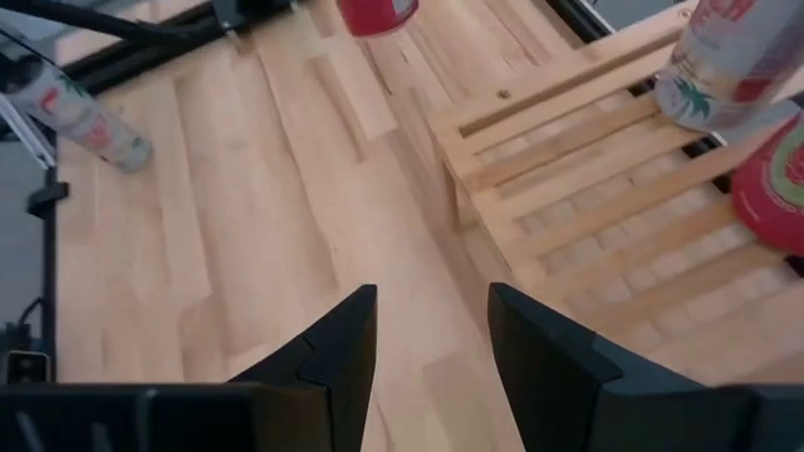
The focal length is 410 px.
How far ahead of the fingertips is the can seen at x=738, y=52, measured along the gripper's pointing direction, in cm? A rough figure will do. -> Around 12 cm
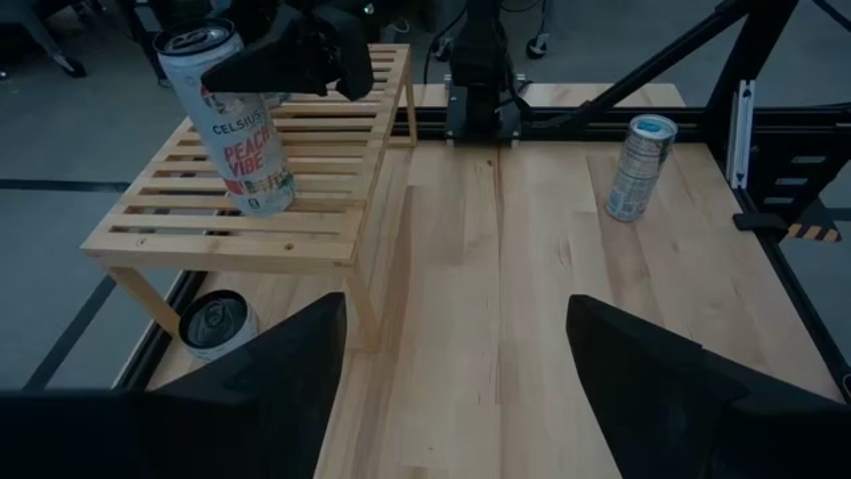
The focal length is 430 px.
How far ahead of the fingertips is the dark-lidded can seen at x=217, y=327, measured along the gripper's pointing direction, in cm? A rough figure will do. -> Around 20 cm
